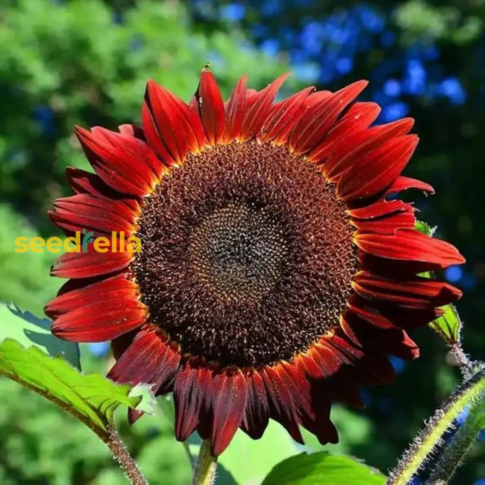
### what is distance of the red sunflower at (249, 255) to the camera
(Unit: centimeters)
Roughly 44.9 cm

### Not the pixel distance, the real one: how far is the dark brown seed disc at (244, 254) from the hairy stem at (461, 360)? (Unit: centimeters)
Roughly 8.9 cm

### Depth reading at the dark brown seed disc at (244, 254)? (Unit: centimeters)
Roughly 44.8 cm

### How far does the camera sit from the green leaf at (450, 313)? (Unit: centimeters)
Roughly 43.9 cm

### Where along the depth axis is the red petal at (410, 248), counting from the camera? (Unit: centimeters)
Roughly 42.2 cm

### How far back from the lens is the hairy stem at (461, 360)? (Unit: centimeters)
Roughly 42.9 cm

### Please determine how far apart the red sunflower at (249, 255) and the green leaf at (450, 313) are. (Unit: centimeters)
Roughly 7.7 cm

